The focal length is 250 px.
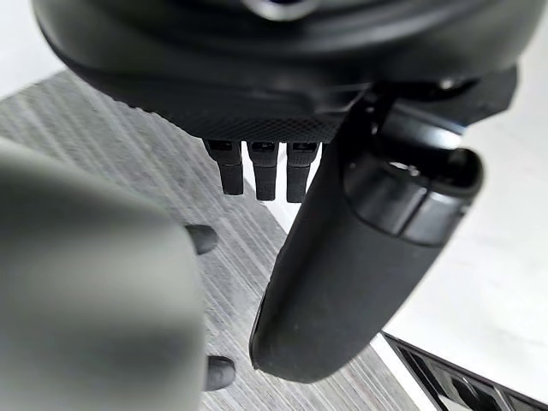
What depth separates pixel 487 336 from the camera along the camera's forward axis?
0.30 m

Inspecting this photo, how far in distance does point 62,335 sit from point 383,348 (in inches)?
27.16

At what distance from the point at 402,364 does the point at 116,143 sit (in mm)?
822

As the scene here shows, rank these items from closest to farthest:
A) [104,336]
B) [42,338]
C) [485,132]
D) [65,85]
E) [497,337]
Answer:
1. [42,338]
2. [104,336]
3. [485,132]
4. [497,337]
5. [65,85]

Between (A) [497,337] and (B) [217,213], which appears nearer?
(A) [497,337]

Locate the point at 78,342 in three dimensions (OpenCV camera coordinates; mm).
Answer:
(-95, 57, 116)

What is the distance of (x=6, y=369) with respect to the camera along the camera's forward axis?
0.289 feet

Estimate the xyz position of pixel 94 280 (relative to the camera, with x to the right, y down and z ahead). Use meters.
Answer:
(-0.108, 0.035, 0.144)

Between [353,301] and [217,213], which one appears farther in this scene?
[217,213]

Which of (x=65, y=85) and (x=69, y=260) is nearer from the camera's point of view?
(x=69, y=260)

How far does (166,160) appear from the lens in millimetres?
593

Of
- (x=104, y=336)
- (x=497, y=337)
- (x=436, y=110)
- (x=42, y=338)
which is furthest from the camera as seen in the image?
(x=497, y=337)

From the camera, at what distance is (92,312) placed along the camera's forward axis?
13.0cm

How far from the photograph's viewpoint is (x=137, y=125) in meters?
0.58

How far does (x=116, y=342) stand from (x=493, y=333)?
360mm

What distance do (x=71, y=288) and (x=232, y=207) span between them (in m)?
0.50

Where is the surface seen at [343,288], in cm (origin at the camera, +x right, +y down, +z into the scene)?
(1.2, 1.5, 5.5)

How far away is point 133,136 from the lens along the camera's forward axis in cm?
57.6

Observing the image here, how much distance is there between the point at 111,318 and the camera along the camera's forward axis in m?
0.14

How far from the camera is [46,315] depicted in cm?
11.0

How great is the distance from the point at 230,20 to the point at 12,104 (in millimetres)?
748

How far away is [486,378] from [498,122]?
1.239 ft

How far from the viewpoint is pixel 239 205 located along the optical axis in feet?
2.08
